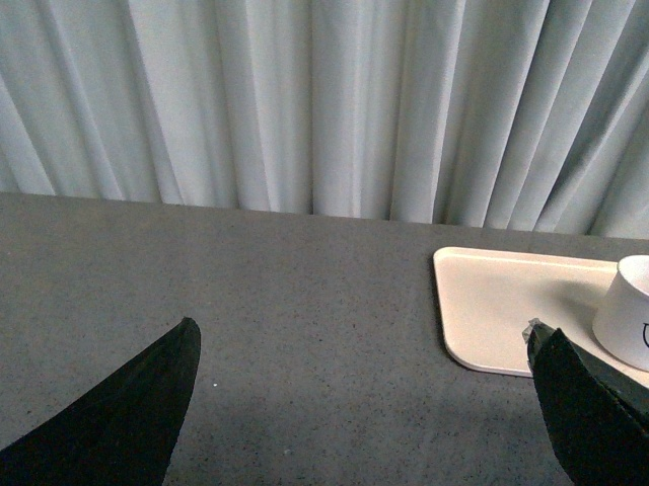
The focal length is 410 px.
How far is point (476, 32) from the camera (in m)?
0.508
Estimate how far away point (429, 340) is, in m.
0.428
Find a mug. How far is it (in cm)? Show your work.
Location: (626, 308)
Opposite edges: (620, 260), (620, 360)
Size in the image = 360 - 260 = 100 px
True size ≈ 9.9 cm
Distance = focal length × true size / size in the image = 410 × 9.9 / 100 = 40.6 cm
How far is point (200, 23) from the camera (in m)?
0.555
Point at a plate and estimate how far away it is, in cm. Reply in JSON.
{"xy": [507, 304], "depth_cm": 48.5}
